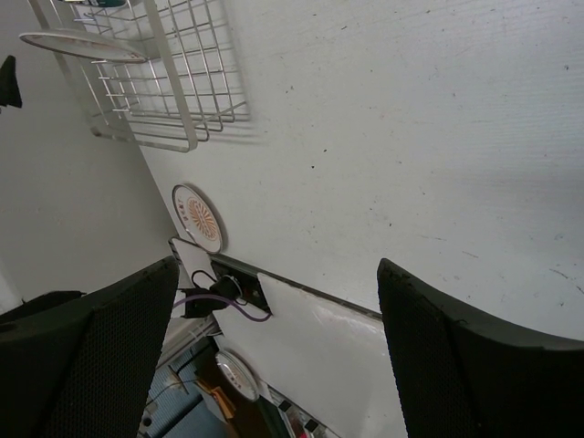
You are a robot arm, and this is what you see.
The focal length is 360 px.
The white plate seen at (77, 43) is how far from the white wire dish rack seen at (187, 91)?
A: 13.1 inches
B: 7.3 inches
B: 7.3 inches
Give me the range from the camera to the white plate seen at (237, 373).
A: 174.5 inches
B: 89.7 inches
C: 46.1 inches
C: 46.1 inches
